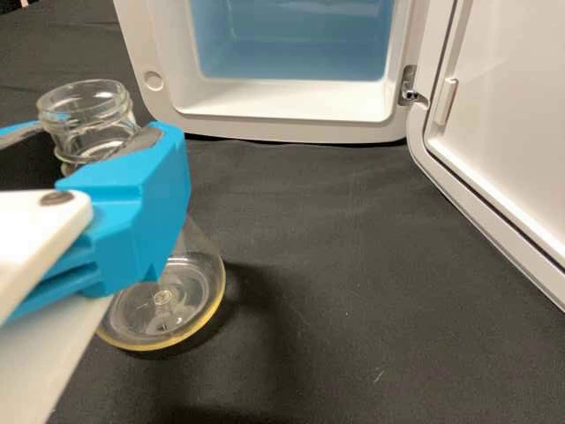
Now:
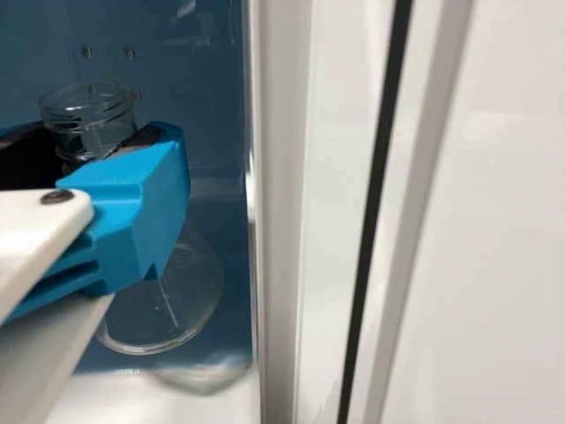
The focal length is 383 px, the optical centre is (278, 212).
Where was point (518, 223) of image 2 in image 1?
out of view
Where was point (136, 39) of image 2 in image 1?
out of view
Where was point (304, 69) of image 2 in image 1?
out of view
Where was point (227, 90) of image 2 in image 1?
out of view
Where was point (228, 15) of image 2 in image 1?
out of view
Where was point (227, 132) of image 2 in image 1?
out of view
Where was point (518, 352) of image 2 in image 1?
out of view
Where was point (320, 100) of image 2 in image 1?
out of view
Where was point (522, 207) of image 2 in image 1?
out of view
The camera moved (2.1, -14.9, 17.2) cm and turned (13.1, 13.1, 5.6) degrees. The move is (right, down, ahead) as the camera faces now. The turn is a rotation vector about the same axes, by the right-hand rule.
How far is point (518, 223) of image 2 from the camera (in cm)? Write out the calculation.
Same point in image 1: out of view, so can't triangulate
Depth ≈ 6.4 cm
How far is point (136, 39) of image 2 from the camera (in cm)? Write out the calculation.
Same point in image 1: out of view, so can't triangulate
Depth ≈ 27.6 cm
